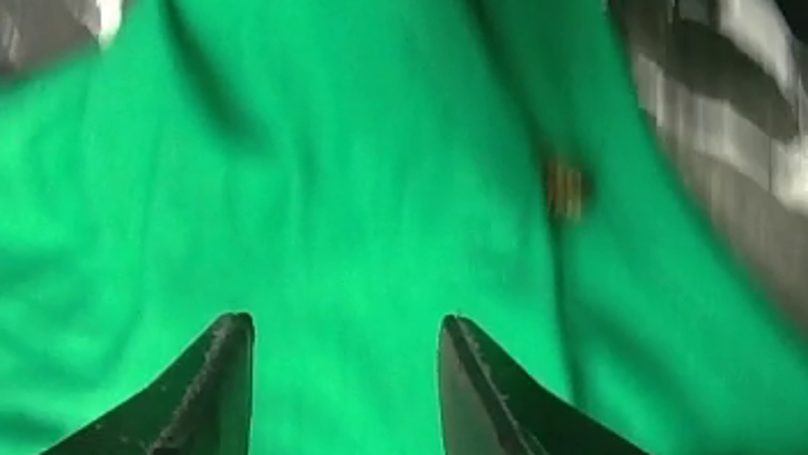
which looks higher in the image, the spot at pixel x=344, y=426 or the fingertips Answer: the fingertips
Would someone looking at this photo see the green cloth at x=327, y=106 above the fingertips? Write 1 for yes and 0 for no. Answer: 1
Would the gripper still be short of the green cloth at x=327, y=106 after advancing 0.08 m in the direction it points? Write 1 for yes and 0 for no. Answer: 0
